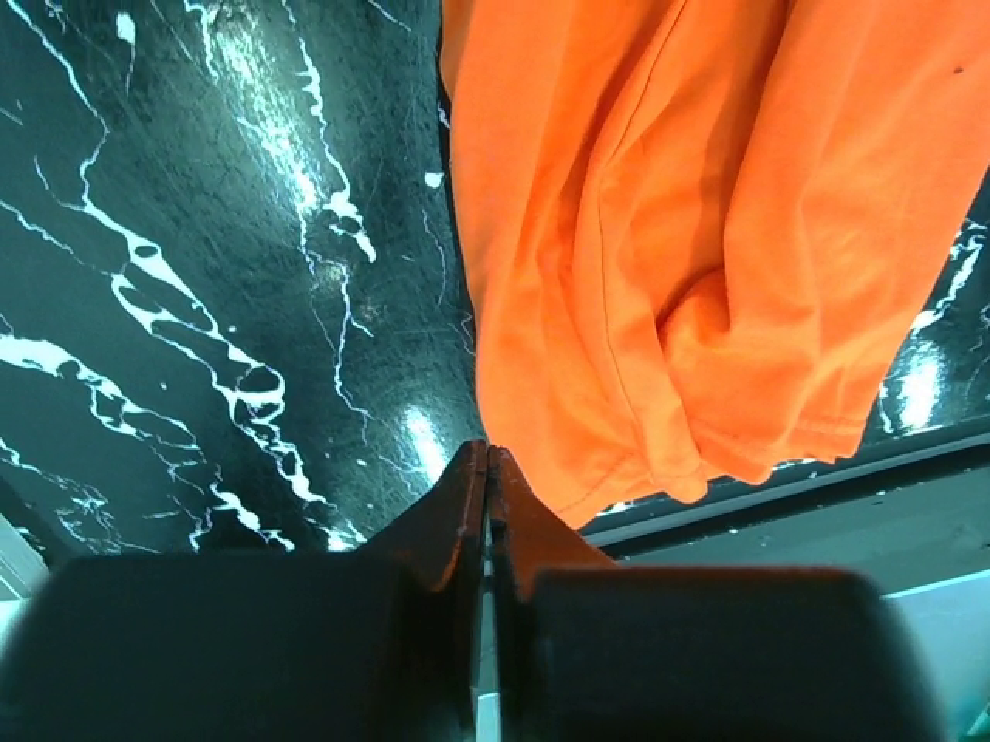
Check the distance from my fingertips to the orange cloth at (713, 194). Report lengths in centimeters.
12.6
